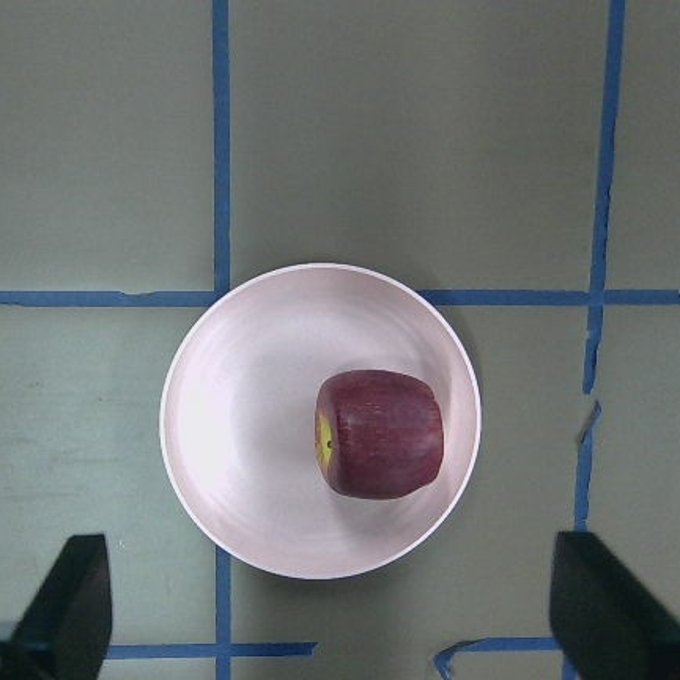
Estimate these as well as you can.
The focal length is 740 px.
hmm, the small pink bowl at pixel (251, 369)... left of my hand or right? Left
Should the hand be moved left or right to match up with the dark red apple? Right
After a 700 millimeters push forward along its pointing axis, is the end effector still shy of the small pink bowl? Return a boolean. False
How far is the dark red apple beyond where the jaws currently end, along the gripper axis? 232 millimeters
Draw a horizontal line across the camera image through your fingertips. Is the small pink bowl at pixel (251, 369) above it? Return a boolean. True
